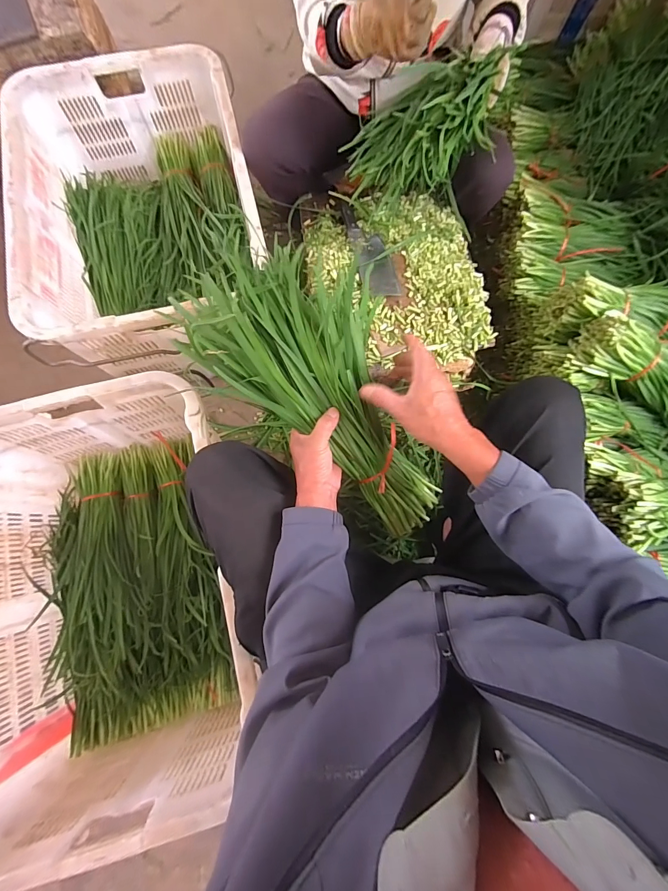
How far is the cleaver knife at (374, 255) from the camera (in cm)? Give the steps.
Edge pixels: (345, 202), (377, 297)
Physical span across the line of sight ≈ 21.7 cm
Apparent span = √((377 - 345)² + (297 - 202)²) = 100 px
Focal length ≈ 360 px
Distance from the camera = focal length · physical span / apparent span = 360 · 21.7 / 100 = 78.1 cm
